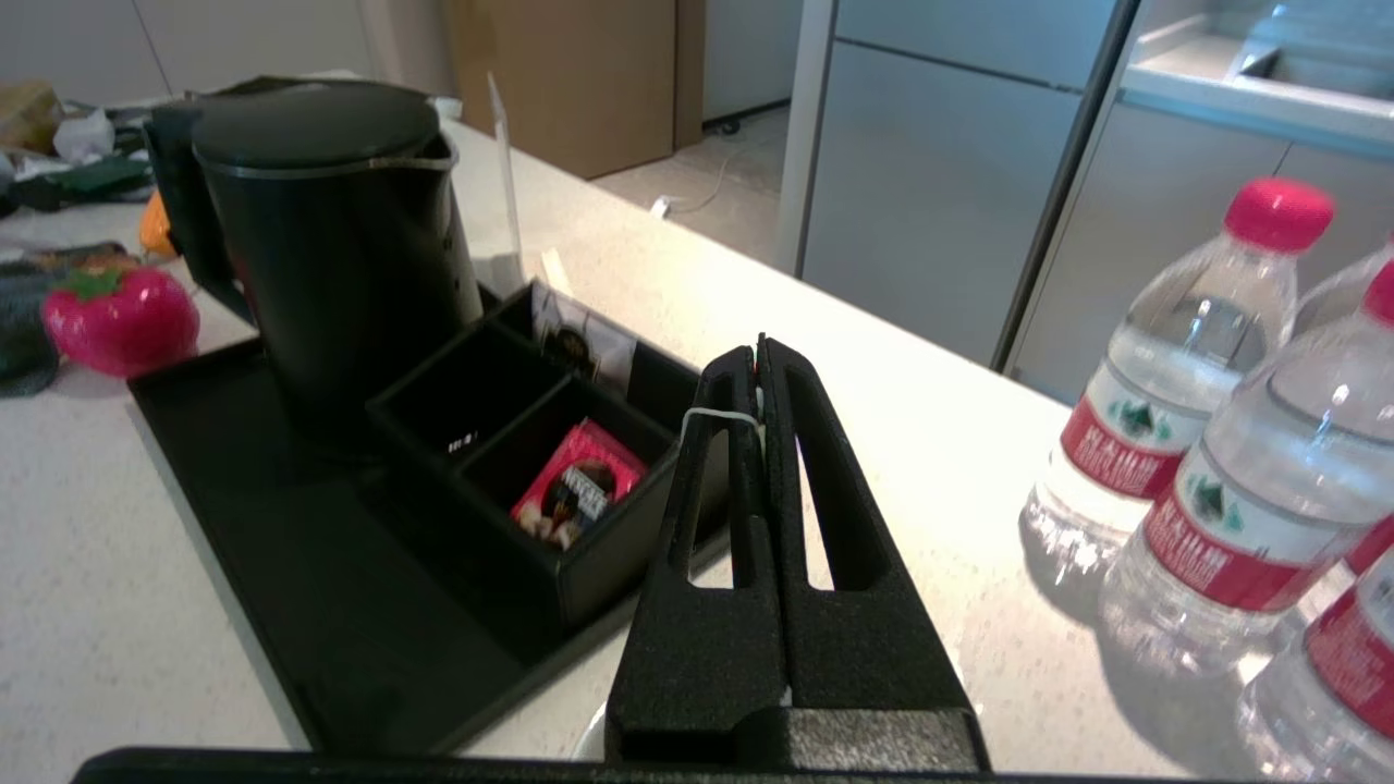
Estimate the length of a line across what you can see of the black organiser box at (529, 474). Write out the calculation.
Actual size ≈ 17.0 cm
Endpoints: (430, 549), (680, 361)
Size in the image = √((680 - 430)² + (549 - 361)²) = 313 px
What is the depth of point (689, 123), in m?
3.048
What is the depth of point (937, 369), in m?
0.518
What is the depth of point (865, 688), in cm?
6.9
